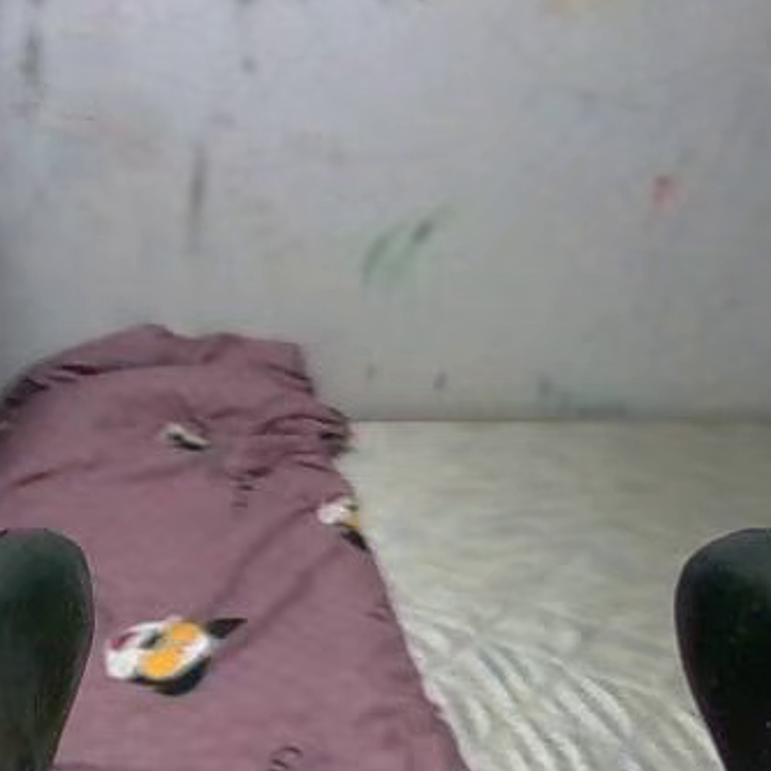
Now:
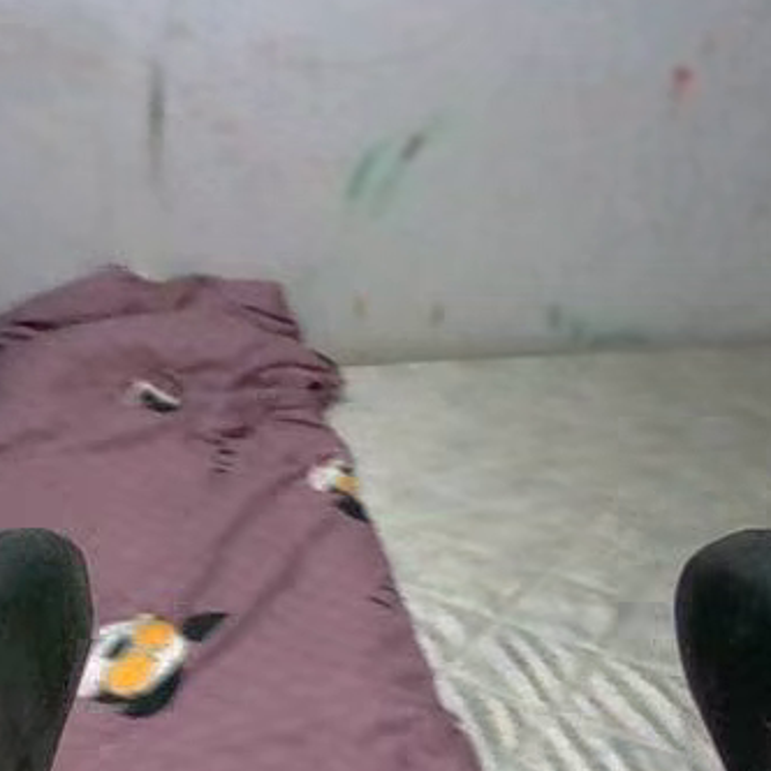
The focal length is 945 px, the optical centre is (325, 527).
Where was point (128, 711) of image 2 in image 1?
[161, 691]
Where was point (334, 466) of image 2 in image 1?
[341, 504]
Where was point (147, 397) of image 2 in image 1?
[176, 437]
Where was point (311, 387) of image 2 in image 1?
[323, 437]
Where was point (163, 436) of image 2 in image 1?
[192, 471]
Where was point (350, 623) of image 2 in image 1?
[352, 632]
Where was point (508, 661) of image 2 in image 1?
[486, 670]
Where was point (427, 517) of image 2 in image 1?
[421, 552]
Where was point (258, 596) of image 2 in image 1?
[272, 606]
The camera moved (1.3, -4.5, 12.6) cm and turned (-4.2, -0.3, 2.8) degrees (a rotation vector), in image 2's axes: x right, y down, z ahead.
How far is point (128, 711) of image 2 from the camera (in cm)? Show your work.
Match in image 1: (161, 691)
Lens distortion: small
With the camera's turn undone = (161, 691) rotated by (4.2, 0.3, -2.8) degrees = (174, 628)
Shift in y = 628 − 711 = -83 px
Pixels from centre = 628 − 527 = 101 px
Depth = (focal length × move down − pixels from centre × move ahead) / shift = (945 × (-4.5) − 101 × 12.6) / (-83) = (-4252.5 − 1272.6) / (-83) = -5525.1 / (-83) = 66.6 cm
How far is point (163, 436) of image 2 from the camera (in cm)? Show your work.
Match in image 1: (192, 471)
Lens distortion: small
With the camera's turn undone = (192, 471) rotated by (4.2, 0.3, -2.8) degrees = (192, 408)
Shift in x = 192 − 163 = 29 px
Pixels from centre = 192 − 325 = -133 px
Depth = (focal length × move right − pixels from centre × move ahead) / shift = (945 × 1.3 − (-133) × 12.6) / 29 = (1228.5 − (-1675.8)) / 29 = 2904.3 / 29 = 100.1 cm
